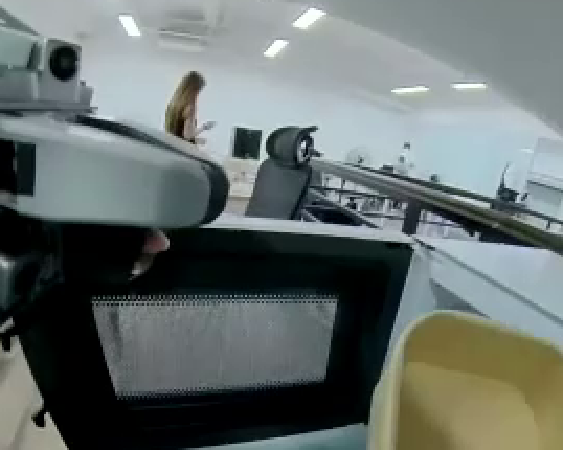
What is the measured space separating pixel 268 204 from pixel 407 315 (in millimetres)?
1032

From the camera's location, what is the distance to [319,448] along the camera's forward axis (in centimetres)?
30.7

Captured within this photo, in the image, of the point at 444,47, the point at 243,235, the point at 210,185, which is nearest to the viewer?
the point at 210,185

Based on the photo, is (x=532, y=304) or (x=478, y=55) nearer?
(x=532, y=304)

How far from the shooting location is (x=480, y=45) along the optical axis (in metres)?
2.43

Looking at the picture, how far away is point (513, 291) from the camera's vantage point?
174 mm

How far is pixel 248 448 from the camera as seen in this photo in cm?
30.4

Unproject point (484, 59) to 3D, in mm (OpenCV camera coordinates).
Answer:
(1731, -1677, 2523)

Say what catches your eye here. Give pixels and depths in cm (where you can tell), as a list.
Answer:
- yellow container (497,407)
- microwave door (214,331): 28.3 cm

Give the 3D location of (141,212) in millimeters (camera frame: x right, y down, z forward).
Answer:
(-50, -6, 120)

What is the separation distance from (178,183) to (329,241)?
15.8cm

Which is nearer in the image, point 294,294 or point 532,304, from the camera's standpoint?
point 532,304

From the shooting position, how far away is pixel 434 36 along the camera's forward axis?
2.43m

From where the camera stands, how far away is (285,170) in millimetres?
1274

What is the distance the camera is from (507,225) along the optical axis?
74.9 centimetres

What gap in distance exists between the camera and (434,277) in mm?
254

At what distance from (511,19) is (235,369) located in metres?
3.42

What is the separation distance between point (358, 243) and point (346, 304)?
2.72 inches
